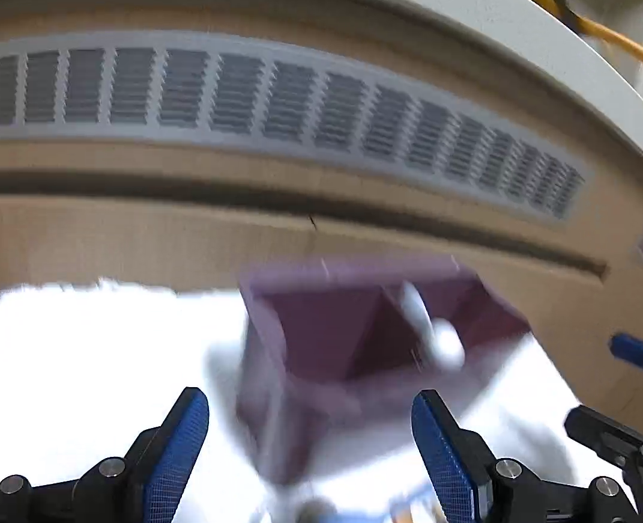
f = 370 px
Seen from the camera, the point at (190, 341) lies at a depth of twenty-eight centimetres.
From where the picture was taken, the point at (309, 454) is about seventeen centimetres away.
The point at (485, 499) appears at a camera distance of six centimetres.
Of the two, the point at (159, 505) and the point at (610, 155), the farther is the point at (610, 155).
